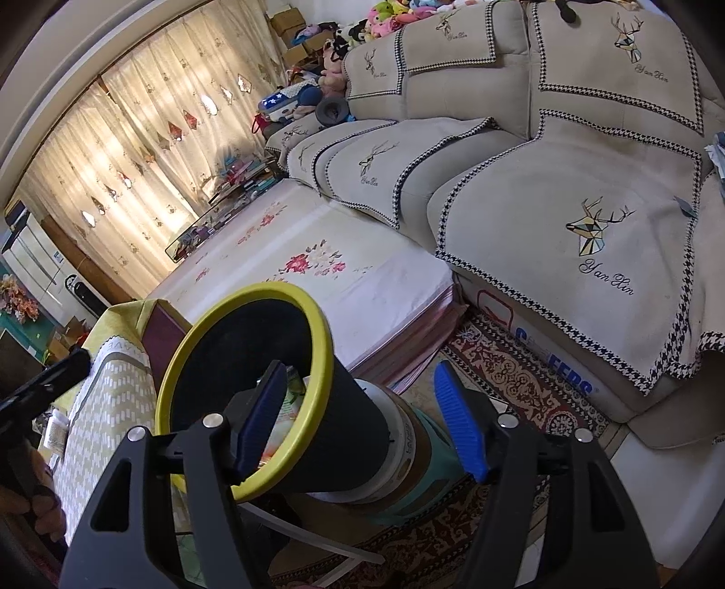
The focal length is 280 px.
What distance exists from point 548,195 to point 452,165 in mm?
337

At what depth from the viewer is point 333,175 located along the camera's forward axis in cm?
115.6

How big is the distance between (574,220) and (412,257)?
0.582m

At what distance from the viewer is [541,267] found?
0.443 m

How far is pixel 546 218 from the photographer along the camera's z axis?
0.446 metres

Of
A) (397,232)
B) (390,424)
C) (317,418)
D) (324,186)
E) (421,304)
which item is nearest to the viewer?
(317,418)

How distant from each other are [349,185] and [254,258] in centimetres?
70.5

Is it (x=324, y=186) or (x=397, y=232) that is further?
(x=324, y=186)

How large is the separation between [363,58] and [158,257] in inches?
101.83

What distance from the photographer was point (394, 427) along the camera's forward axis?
389mm

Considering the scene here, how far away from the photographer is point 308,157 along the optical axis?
1383 mm

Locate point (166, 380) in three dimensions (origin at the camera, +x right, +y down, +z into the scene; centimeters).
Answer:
(-23.1, 10.0, 26.4)

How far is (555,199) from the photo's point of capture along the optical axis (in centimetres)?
44.7

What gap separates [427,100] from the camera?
42.14 inches

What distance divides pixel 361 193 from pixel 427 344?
1.918ft

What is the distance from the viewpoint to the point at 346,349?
0.800 m

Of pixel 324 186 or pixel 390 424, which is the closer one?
pixel 390 424

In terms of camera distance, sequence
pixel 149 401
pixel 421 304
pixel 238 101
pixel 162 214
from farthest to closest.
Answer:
pixel 162 214 → pixel 238 101 → pixel 421 304 → pixel 149 401

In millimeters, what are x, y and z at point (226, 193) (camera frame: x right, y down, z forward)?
(-1197, -930, 2185)

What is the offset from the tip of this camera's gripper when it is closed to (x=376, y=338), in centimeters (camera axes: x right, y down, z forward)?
(4.5, 8.1, 65.5)

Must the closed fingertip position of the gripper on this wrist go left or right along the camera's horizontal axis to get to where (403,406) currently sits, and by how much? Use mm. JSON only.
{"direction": "right", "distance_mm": 74}

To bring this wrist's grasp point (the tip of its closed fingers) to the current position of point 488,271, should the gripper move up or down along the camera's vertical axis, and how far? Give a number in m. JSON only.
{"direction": "up", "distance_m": 0.093}

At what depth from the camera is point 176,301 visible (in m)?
1.631

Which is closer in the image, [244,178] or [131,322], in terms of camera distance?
[131,322]

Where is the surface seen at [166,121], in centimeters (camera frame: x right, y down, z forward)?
(-179.3, -163.0, 173.1)

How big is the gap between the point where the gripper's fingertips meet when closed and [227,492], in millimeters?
85
